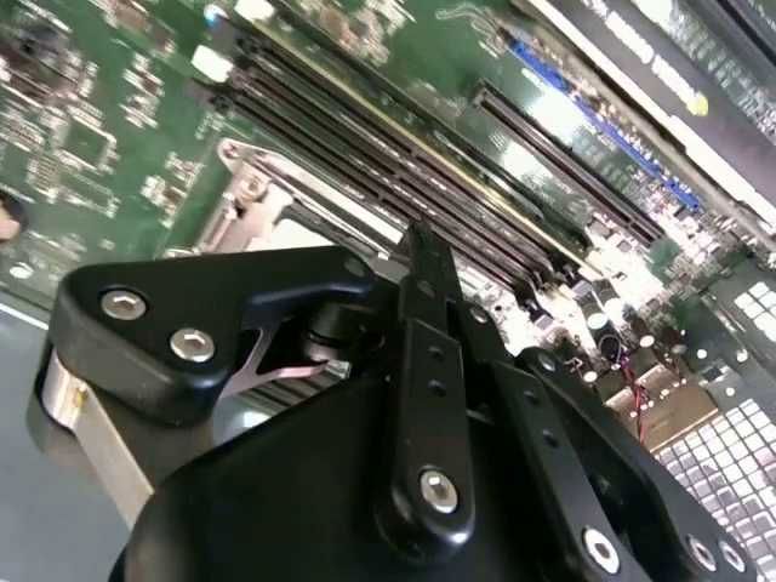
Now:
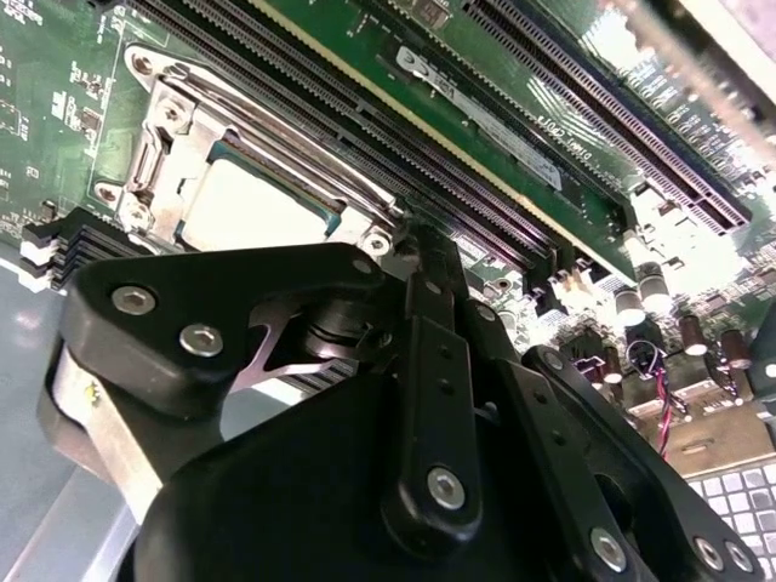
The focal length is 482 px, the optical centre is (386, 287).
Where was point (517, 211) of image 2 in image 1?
[509, 244]
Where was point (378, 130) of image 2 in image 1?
[408, 191]
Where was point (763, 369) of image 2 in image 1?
[695, 353]
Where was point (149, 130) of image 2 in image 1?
[227, 200]
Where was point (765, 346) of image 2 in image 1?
[693, 336]
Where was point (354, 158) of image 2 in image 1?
[391, 213]
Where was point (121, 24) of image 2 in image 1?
[219, 125]
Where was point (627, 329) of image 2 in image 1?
[594, 332]
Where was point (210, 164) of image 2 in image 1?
[275, 225]
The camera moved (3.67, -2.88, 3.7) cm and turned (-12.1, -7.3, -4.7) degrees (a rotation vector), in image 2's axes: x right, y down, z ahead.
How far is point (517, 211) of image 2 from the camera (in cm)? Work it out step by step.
Same point in image 1: (509, 244)
Lens distortion: small
Corrected for the turn = (509, 244) rotated by (12.1, 7.3, 4.7) degrees = (592, 148)
Parallax in x = 592 - 517 = 75 px
Pixels from centre = 592 - 386 = 206 px
Depth = (focal length × move right - pixels from centre × move ahead) / parallax = (482 × 3.67 - 206 × 3.7) / 75 = (1768.94 - 762.2) / 75 = 1006.74 / 75 = 13.4 cm
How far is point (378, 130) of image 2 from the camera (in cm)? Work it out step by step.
Same point in image 1: (408, 191)
Lens distortion: small
Corrected for the turn = (408, 191) rotated by (12.1, 7.3, 4.7) degrees = (487, 81)
Parallax in x = 487 - 378 = 109 px
Pixels from centre = 487 - 386 = 101 px
Depth = (focal length × move right - pixels from centre × move ahead) / parallax = (482 × 3.67 - 101 × 3.7) / 109 = (1768.94 - 373.7) / 109 = 1395.24 / 109 = 12.8 cm
